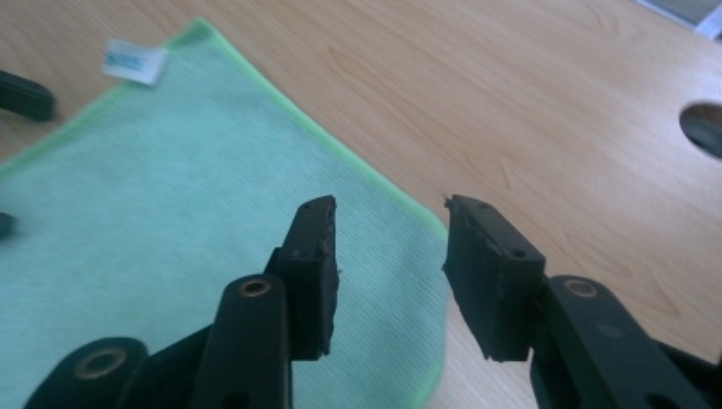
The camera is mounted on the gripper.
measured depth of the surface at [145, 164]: 21.4 cm
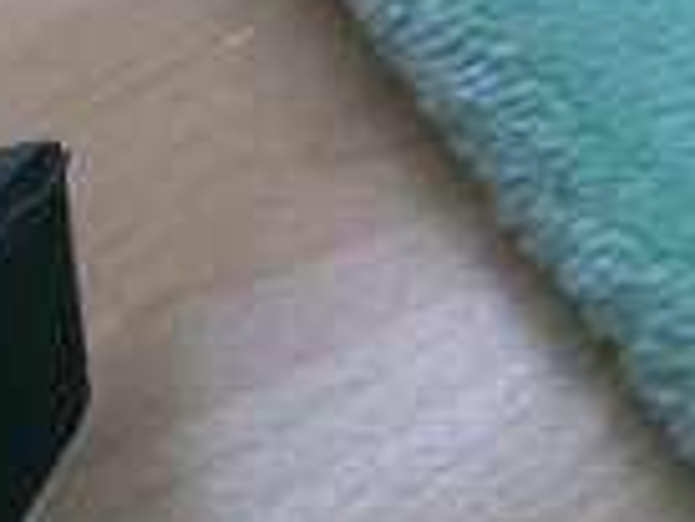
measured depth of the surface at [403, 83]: 12.5 cm
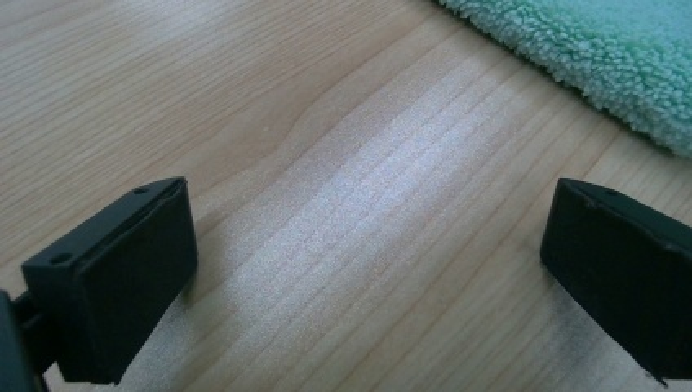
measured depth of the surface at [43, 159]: 10.7 cm
